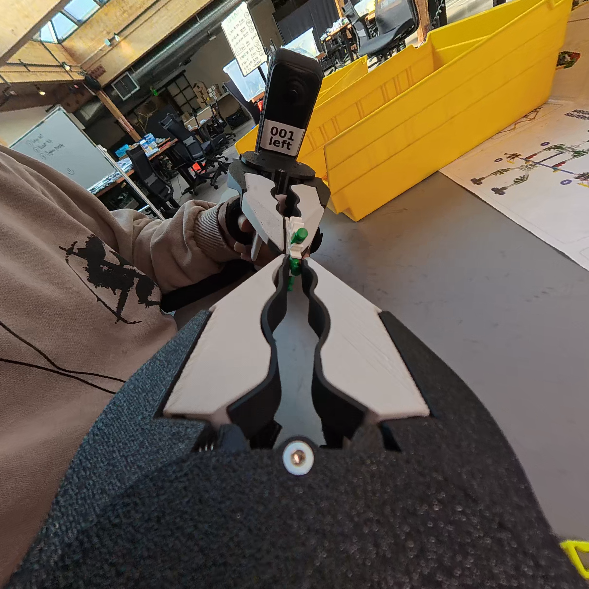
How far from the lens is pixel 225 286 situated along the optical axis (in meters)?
0.375

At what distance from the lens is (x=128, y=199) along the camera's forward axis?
3712 mm

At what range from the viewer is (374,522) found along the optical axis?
0.146ft

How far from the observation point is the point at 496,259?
200 millimetres

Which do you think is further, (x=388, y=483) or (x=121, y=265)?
(x=121, y=265)

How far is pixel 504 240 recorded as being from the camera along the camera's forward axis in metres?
0.208

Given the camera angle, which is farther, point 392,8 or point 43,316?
point 392,8

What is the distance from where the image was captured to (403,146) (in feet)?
0.930

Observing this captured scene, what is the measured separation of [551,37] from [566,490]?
397mm

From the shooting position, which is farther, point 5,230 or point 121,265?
point 121,265

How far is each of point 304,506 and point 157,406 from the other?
0.135ft

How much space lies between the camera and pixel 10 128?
477.2 centimetres

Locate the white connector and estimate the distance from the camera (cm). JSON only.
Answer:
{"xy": [296, 247], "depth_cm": 15.3}

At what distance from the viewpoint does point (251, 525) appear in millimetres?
45

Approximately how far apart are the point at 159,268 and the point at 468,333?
14.01 inches

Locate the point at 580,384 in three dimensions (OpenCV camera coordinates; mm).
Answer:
(142, 45, 132)

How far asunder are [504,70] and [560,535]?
378mm

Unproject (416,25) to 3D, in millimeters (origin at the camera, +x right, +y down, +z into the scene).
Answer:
(1245, -2746, 2623)
